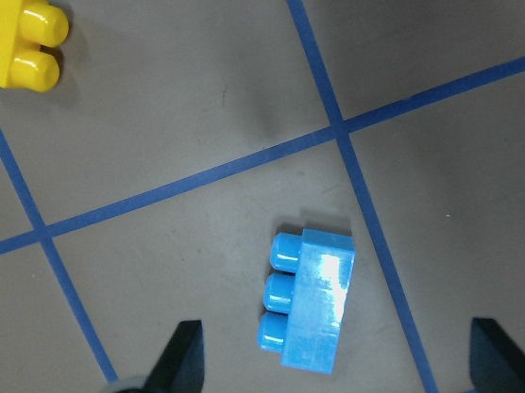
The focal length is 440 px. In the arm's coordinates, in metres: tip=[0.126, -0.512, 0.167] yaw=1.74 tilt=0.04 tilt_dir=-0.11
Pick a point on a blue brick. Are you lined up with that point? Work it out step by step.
Blue brick: at (305, 301)
Spot straight below the gripper: (325, 210)
Offset right in the image: about -0.016 m
Offset up in the image: about -0.058 m
Image right, in the arm's axes = (cos(yaw), sin(yaw)) = (cos(1.74), sin(1.74)) = (-0.168, 0.986)
Image up, in the arm's axes = (-sin(yaw), cos(yaw)) = (-0.986, -0.168)
Move = offset right * image right + offset up * image up = -0.016 * (-0.168, 0.986) + (-0.058) * (-0.986, -0.168) = (0.060, -0.006) m
New position = tip + move = (0.126, -0.512) + (0.060, -0.006) = (0.186, -0.518) m
Length of the move = sqrt(0.060^2 + (-0.006)^2) = 0.060 m
Lined up (within 0.02 m)? 0.060 >= 0.02, so no
